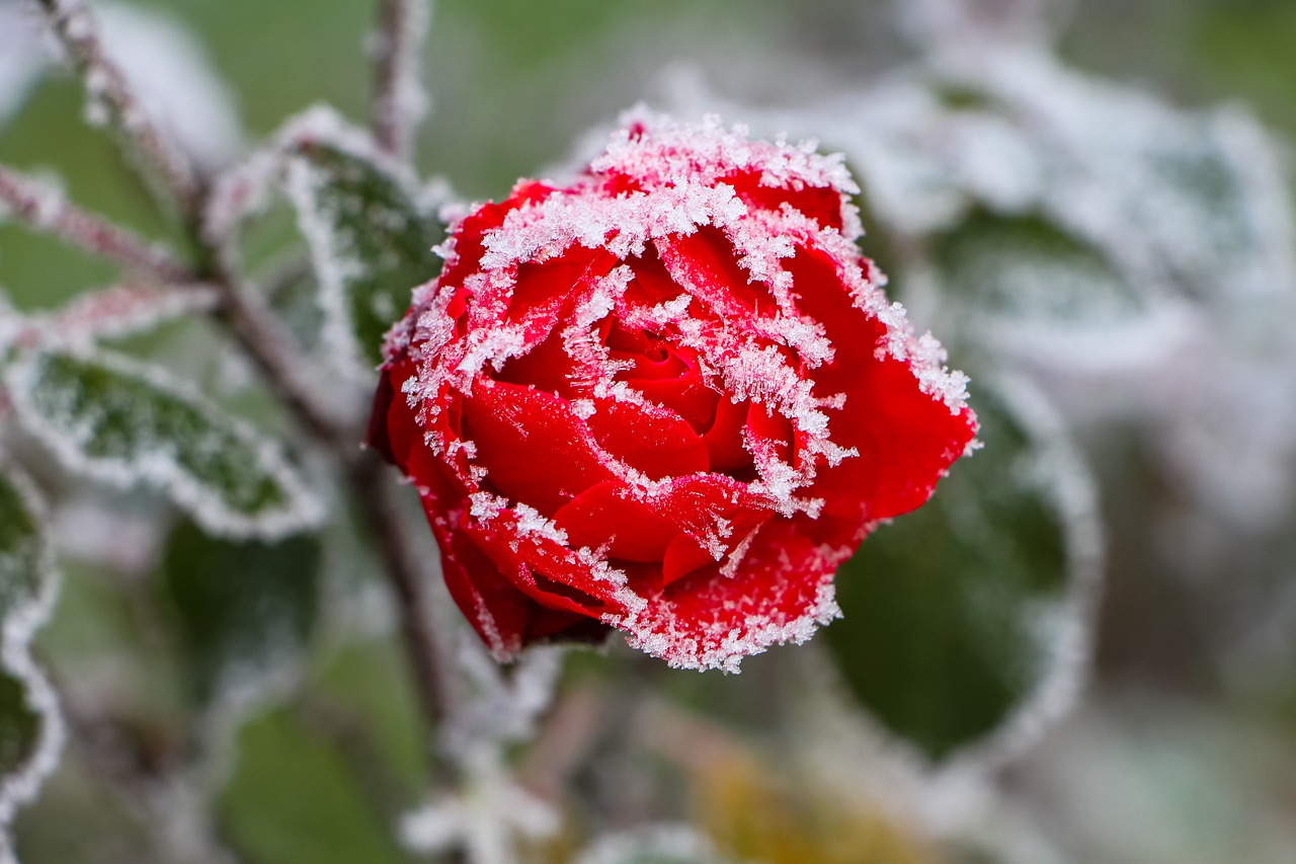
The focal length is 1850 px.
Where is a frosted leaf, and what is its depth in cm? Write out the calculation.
Position in the image: (977, 592)
Endpoints: (917, 748), (1050, 410)
Apparent size = sqrt((1050 - 917)^2 + (748 - 410)^2) = 363 px
True size ≈ 3.8 cm
Distance from the camera = focal length * true size / apparent size = 1850 * 3.8 / 363 = 19.4 cm
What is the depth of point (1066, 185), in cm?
21.3
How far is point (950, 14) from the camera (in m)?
0.26
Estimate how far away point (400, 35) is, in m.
0.16
